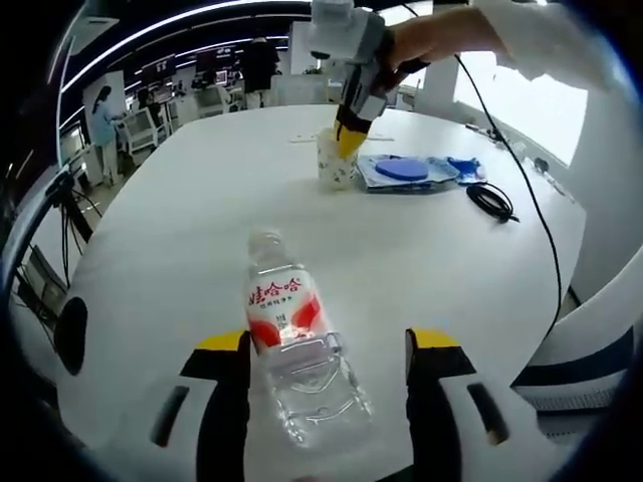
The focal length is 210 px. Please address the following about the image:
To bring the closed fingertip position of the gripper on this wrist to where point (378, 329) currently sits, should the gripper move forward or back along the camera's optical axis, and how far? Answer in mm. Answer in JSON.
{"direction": "forward", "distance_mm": 38}

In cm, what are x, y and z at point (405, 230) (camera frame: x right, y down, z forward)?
(9.7, -1.0, 25.5)

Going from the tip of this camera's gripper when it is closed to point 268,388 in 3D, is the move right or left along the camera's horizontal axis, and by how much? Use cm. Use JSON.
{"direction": "left", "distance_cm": 4.1}

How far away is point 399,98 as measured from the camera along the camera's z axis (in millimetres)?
2546

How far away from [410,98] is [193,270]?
3.262 meters

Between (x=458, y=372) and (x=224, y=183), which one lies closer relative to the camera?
(x=458, y=372)

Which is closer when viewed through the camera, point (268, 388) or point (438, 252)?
point (268, 388)

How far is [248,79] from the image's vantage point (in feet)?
6.136

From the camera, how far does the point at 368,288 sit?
19.2 centimetres

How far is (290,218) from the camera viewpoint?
25.8cm

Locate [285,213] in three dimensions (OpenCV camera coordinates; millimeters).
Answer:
(-54, -32, 265)

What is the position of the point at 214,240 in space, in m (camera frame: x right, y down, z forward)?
(-0.133, 0.002, 0.223)

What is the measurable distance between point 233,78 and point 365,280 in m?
3.693

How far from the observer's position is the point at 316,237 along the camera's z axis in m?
0.237

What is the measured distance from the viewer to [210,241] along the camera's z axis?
22.2cm

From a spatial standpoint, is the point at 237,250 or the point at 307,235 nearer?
the point at 237,250

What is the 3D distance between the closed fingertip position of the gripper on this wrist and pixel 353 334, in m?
0.050

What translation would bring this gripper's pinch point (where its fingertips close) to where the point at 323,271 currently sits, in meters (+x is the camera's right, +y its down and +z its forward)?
(-0.003, -0.018, 0.080)

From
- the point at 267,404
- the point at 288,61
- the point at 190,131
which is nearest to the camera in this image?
the point at 267,404

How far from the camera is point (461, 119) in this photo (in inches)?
78.43

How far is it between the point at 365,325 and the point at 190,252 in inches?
7.97

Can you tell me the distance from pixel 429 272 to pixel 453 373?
15.8cm

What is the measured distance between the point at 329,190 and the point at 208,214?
7.01 inches

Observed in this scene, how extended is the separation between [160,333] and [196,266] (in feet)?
0.278

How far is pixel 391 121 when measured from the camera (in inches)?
29.36

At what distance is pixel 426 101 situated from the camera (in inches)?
94.97

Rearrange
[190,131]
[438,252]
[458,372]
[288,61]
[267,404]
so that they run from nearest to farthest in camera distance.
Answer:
[458,372], [267,404], [438,252], [190,131], [288,61]
